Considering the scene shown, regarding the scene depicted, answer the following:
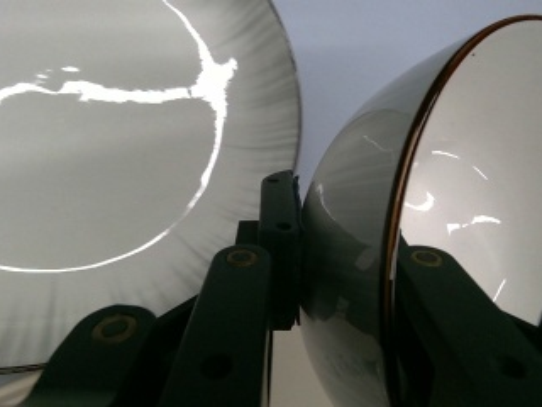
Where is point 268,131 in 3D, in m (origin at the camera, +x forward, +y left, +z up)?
(0.162, 0.001, 0.032)

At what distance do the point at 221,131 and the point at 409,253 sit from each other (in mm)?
118

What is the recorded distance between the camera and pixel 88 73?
14.7cm

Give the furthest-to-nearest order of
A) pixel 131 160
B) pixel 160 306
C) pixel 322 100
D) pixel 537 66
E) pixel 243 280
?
pixel 322 100
pixel 131 160
pixel 160 306
pixel 537 66
pixel 243 280

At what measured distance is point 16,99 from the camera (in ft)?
0.446

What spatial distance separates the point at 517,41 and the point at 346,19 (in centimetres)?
13.6

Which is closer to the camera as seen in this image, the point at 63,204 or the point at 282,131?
the point at 63,204

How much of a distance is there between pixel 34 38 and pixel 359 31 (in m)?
0.164

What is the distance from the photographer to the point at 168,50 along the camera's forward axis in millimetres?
162

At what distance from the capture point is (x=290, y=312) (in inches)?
3.04

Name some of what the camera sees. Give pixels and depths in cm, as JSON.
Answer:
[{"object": "bowl", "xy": [522, 170], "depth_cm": 13.0}]

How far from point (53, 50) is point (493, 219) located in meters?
0.184

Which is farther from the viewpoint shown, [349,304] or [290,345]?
[290,345]

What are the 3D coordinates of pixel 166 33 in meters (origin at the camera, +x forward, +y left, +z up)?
(0.163, 0.045, 0.075)

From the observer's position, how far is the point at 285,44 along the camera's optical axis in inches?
6.24

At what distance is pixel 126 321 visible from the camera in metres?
0.059

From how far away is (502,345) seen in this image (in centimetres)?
4.8

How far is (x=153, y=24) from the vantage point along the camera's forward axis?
160 millimetres
